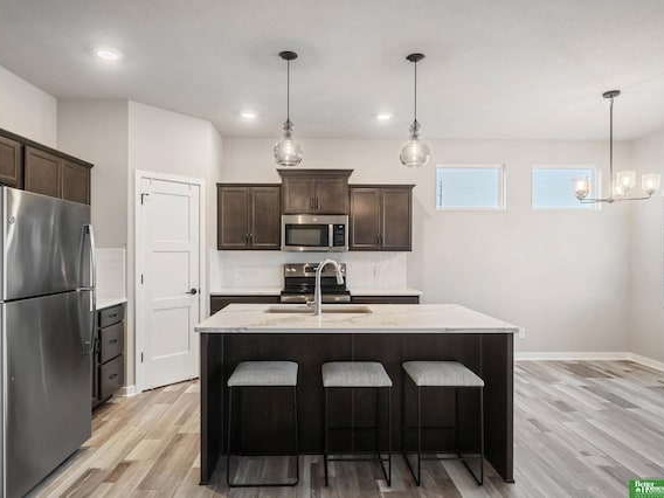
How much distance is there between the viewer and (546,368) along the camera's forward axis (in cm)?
487

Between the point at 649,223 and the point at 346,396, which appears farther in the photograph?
the point at 649,223

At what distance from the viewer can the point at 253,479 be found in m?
2.42

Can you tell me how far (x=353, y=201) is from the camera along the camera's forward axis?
4.93 meters

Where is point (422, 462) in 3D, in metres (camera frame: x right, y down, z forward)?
(0.59, 1.40, 2.65)

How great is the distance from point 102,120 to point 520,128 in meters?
4.56

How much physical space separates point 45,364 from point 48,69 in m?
2.43

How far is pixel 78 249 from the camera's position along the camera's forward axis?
2599 millimetres

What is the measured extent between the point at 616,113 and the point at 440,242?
7.52ft

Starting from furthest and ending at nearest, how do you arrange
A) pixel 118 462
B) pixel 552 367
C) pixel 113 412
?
pixel 552 367 → pixel 113 412 → pixel 118 462

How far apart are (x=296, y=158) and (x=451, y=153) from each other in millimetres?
3149

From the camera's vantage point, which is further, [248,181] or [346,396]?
[248,181]

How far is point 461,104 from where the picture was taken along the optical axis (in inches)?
159

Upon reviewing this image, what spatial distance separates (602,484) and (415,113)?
329 centimetres

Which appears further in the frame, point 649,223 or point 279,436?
point 649,223

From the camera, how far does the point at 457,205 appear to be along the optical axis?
5356mm

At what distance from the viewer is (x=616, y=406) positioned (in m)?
3.69

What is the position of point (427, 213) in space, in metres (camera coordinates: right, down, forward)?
(1.24, -0.47, 5.30)

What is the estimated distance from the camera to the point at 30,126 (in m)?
3.54

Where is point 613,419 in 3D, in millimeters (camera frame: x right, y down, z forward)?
(2330, 1411, 3391)

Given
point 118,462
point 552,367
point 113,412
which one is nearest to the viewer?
point 118,462

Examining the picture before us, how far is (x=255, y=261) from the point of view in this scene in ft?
16.9

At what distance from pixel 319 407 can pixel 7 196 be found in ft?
7.17
